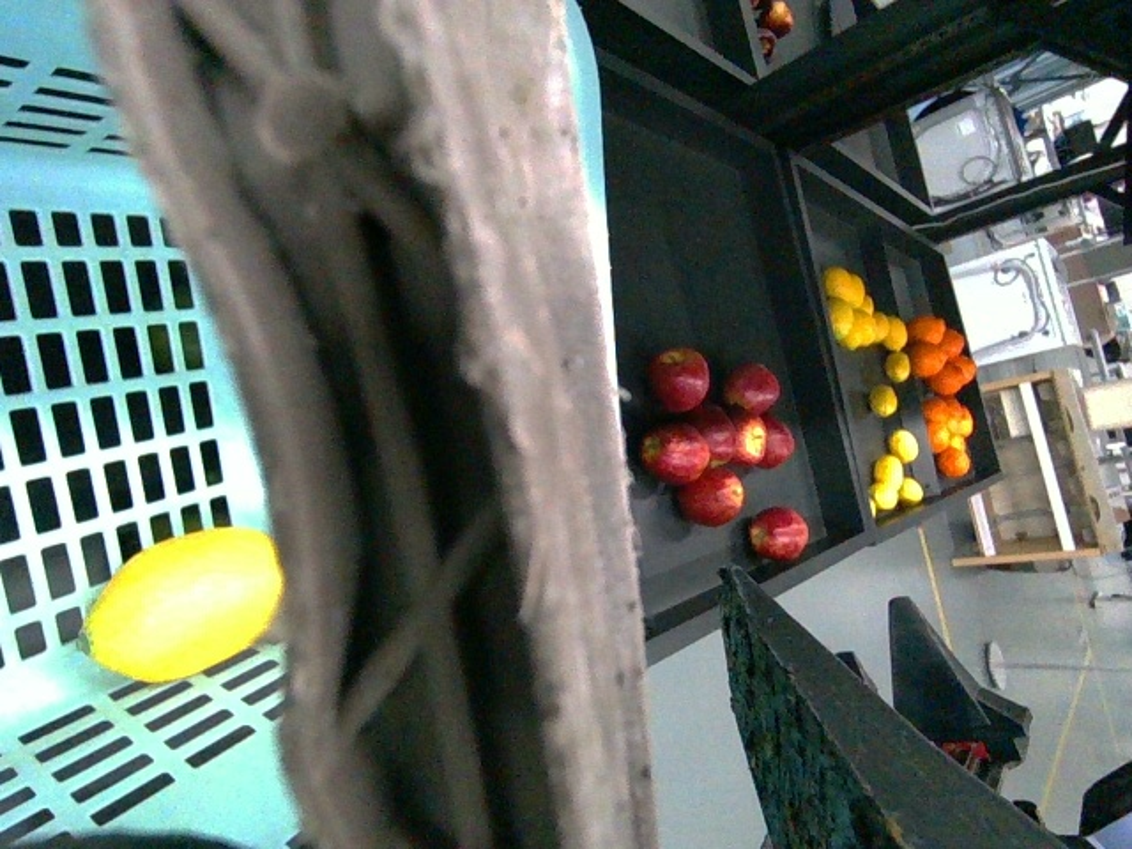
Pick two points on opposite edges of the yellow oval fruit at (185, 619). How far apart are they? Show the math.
Physical size ≈ 5.9 cm
Edges: (161, 541), (202, 673)
Size in the image = √((202 - 161)² + (673 - 541)²) = 138 px
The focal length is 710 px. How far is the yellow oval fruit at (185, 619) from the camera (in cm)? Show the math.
Depth = focal length × physical size / size in the image = 710 × 5.9 / 138 = 30.4 cm
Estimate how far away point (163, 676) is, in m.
0.290
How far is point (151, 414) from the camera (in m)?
0.310
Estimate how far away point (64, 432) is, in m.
0.284
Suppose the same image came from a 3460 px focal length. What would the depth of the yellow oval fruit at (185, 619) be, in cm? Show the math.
Depth = focal length × physical size / size in the image = 3460 × 5.9 / 138 = 147.9 cm
